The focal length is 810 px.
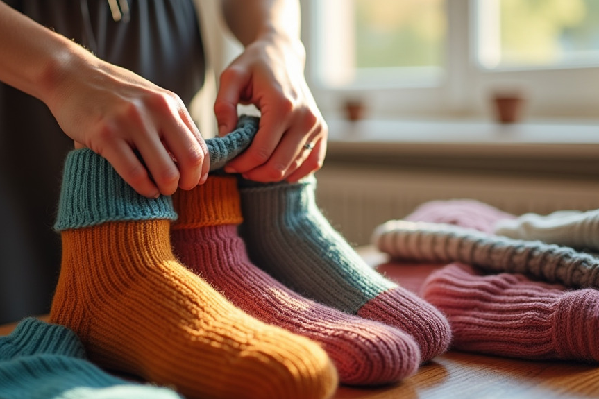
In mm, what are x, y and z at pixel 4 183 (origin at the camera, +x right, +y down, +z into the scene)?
(-341, -18, 929)

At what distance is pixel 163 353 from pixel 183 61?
22.9 inches

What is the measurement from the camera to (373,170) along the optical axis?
1.98m

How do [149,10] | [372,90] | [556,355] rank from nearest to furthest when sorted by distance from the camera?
[556,355] → [149,10] → [372,90]

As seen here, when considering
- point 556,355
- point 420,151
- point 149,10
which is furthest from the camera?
point 420,151

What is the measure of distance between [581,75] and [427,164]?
0.40 m

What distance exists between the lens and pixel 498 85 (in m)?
2.03

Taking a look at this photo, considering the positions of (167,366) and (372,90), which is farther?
(372,90)

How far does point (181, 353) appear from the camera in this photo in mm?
565

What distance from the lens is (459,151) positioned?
5.74ft

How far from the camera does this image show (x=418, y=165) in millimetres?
1903

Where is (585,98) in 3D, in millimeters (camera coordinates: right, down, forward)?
(650, -231, 1870)

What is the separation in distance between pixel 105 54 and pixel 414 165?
3.41 feet

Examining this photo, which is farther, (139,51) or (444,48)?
(444,48)

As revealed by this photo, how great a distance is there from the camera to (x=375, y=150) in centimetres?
195

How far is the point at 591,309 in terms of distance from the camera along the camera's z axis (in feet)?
2.20

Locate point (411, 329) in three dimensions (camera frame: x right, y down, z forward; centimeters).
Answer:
(9, 10, 65)

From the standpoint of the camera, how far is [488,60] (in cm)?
206

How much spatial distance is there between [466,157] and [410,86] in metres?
0.46

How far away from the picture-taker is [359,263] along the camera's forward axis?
2.44 ft

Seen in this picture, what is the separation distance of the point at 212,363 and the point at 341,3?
78.6 inches

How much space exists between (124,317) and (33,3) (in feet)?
1.61

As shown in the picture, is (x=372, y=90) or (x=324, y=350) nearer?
(x=324, y=350)
